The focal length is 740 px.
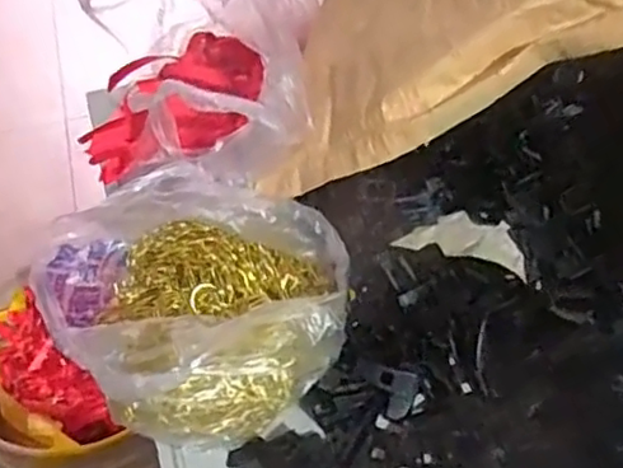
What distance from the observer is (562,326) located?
1.777 ft

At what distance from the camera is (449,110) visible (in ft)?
1.73

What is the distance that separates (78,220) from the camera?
0.56 meters

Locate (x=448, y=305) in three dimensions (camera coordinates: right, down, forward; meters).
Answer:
(0.098, 0.053, 0.568)

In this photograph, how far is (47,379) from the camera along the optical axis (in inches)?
30.72

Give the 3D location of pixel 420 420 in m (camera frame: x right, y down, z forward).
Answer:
(0.072, 0.128, 0.527)

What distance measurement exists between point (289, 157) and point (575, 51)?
0.746ft

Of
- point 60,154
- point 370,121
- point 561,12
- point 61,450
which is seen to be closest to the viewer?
point 561,12

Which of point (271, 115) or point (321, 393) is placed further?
point (271, 115)

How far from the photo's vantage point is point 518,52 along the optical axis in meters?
0.51

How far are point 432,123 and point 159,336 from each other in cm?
24.0

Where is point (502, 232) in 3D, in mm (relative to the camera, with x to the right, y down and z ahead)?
(143, -2, 597)

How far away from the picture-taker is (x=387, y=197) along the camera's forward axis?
615 millimetres

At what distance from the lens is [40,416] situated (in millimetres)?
759

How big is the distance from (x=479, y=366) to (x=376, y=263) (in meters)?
0.11

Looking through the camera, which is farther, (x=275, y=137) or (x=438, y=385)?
(x=275, y=137)

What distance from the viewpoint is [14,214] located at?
5.529 ft

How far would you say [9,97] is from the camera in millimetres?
1705

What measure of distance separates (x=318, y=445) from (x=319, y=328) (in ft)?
0.28

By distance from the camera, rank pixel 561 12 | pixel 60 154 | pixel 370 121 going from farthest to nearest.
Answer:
pixel 60 154
pixel 370 121
pixel 561 12

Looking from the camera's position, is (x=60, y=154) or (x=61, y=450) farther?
(x=60, y=154)

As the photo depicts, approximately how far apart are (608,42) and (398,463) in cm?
29.2

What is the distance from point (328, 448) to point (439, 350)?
0.11m
